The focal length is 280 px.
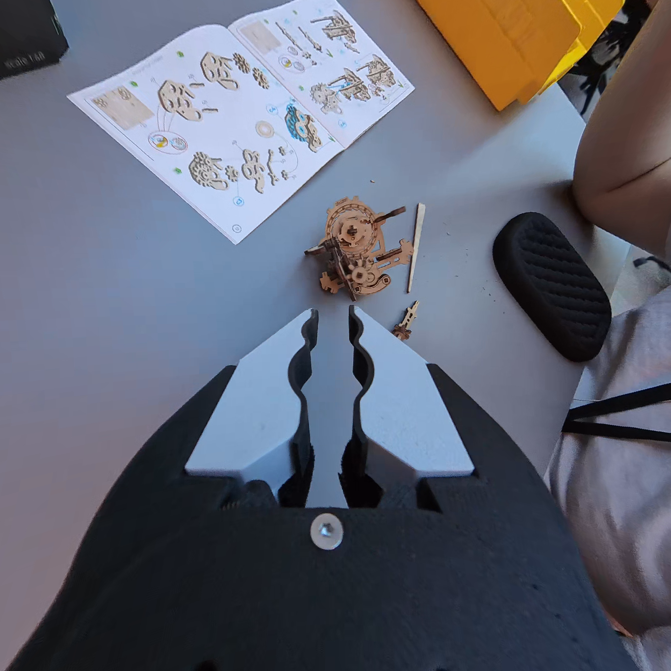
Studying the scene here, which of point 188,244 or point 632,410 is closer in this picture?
point 188,244

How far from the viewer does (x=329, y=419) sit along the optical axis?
8.22 inches

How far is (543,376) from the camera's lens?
0.309m

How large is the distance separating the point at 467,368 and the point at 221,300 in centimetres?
22.7

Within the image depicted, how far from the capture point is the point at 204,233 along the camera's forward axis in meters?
0.203

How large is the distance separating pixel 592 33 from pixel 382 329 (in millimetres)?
643

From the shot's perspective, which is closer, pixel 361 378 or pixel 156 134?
pixel 361 378

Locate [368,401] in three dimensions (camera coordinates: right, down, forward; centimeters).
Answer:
(1.0, 1.9, 8.1)

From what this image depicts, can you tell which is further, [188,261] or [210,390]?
[188,261]

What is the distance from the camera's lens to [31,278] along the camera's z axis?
0.160 metres

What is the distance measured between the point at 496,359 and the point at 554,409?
9.1 cm

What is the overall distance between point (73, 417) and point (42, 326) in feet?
0.177

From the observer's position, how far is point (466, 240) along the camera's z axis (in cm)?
31.1

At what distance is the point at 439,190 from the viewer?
312mm

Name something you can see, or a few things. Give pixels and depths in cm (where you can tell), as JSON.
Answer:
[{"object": "partly built wooden gear model", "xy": [350, 250], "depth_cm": 22.7}, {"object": "thin wooden stick", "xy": [416, 247]}, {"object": "grey table", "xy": [109, 290], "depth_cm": 17.4}, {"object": "booklet", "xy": [232, 120], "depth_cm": 22.7}, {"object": "yellow bin", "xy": [508, 43], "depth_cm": 34.1}]

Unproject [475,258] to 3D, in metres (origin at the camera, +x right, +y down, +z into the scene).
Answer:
(0.155, -0.085, 0.311)

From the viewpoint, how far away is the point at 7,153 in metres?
0.169

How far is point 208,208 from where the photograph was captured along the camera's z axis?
8.18 inches
